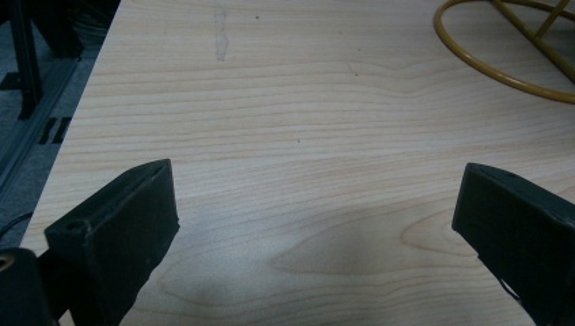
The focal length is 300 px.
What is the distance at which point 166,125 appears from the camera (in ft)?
0.527

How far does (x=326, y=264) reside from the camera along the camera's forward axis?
11.9 centimetres

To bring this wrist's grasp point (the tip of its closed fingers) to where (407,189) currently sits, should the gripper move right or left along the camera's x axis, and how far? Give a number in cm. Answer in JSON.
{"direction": "right", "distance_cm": 4.9}

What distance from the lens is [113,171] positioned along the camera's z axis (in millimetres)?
140

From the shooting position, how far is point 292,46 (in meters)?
0.218

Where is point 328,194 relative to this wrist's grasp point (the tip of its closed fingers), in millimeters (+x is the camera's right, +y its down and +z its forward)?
(10, 7, 26)

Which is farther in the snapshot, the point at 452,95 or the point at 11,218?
the point at 11,218

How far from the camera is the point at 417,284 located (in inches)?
4.58

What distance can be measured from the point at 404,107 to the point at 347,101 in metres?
0.036

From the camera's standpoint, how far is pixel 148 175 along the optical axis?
7.8 centimetres

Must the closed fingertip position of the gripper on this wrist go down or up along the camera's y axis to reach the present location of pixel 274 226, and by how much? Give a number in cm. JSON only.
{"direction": "down", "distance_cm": 2.0}

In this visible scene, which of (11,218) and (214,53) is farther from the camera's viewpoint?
(11,218)

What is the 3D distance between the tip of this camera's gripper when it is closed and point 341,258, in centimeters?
3.5

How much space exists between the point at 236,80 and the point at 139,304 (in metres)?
0.135

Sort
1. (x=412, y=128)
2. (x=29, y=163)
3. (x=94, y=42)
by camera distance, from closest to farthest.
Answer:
(x=412, y=128), (x=29, y=163), (x=94, y=42)

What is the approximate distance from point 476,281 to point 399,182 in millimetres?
52

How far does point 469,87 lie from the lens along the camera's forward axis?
0.201m

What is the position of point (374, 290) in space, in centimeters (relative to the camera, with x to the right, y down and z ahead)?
(3.4, 4.9, 11.4)

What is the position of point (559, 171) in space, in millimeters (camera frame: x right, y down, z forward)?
(146, 4, 157)

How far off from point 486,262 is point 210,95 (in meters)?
0.157

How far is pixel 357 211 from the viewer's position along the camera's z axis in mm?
135

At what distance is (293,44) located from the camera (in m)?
0.221

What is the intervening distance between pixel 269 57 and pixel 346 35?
0.070 metres

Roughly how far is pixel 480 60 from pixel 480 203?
19.1cm

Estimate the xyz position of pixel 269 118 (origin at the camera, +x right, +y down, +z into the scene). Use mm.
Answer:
(-11, -26, 170)

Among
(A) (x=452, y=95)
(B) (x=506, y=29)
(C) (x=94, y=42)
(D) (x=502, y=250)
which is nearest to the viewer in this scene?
(D) (x=502, y=250)

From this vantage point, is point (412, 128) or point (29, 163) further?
point (29, 163)
